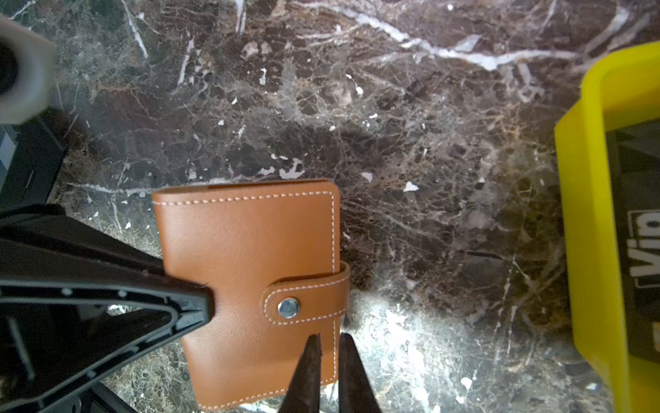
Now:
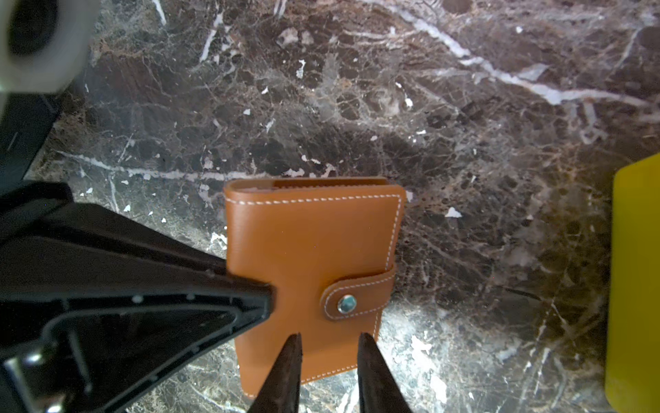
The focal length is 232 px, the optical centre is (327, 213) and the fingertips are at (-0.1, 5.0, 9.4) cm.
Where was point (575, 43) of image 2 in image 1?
[502, 11]
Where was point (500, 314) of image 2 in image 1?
[465, 278]
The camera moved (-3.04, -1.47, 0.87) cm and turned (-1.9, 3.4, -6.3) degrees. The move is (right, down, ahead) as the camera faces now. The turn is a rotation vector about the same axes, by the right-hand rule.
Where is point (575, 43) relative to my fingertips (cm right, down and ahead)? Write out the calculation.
Match in image 1: (502, 11)
Lens distortion: small
Without the rotation = (502, 11) rotated by (1.9, -3.4, 6.3) degrees = (506, 26)
Parallax in x = 506 - 575 = -69 px
Pixels from centre = 506 - 327 = 179 px
Depth = (focal length × move right - pixels from centre × move ahead) / parallax = (232 × (-3.04) - 179 × 0.87) / (-69) = (-705.28 - 155.73) / (-69) = -861.01 / (-69) = 12.5 cm
Right of the camera ≈ 13.4 cm
Down from the camera ≈ -8.6 cm
Offset = (right, down, depth) - fingertips = (13.4, -8.6, 12.5) - (-0.1, 5.0, 9.4) = (13.5, -13.6, 3.1) cm
If I closed now, would that point be between the fingertips? no
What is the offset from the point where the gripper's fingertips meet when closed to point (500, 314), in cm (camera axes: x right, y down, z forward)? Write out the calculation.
Match in image 1: (465, 278)
Lens distortion: small
Without the rotation = (465, 278) rotated by (1.9, -3.4, 6.3) degrees = (439, 281)
Parallax in x = 439 - 500 = -61 px
Pixels from centre = 439 - 327 = 112 px
Depth = (focal length × move right - pixels from centre × move ahead) / parallax = (232 × (-3.04) - 112 × 0.87) / (-61) = (-705.28 - 97.44) / (-61) = -802.72 / (-61) = 13.2 cm
Right of the camera ≈ 9.9 cm
Down from the camera ≈ 5.3 cm
Offset = (right, down, depth) - fingertips = (9.9, 5.3, 13.2) - (-0.1, 5.0, 9.4) = (10.0, 0.3, 3.8) cm
If I closed now, would that point be between the fingertips? no
